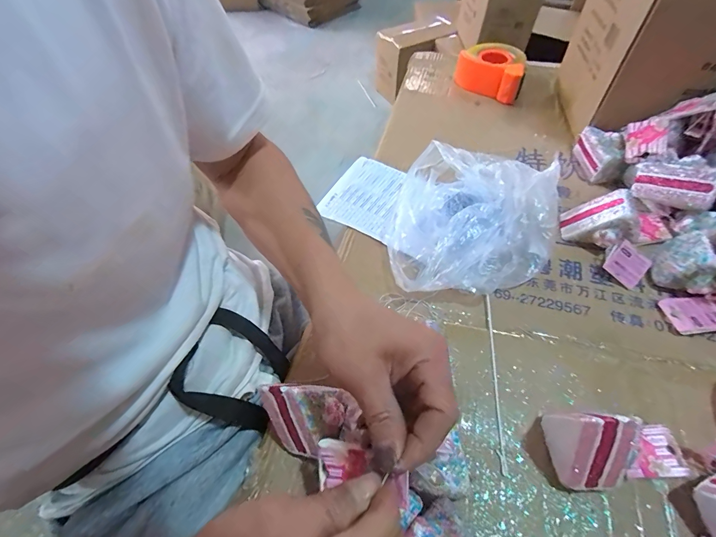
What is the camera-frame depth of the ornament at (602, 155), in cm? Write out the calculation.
Edge pixels: (594, 126), (594, 184)
Physical size across the view ≈ 9.2 cm
Size in pixels = 184 - 126 = 58 px
Focal length ≈ 360 px
Distance from the camera = focal length · physical size / size in pixels = 360 · 9.2 / 58 = 57.1 cm
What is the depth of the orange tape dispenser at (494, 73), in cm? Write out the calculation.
Edge pixels: (457, 59), (522, 80)
Physical size across the view ≈ 14.3 cm
Size in pixels = √((522 - 457)² + (80 - 59)²) = 68 px
Distance from the camera = focal length · physical size / size in pixels = 360 · 14.3 / 68 = 75.7 cm
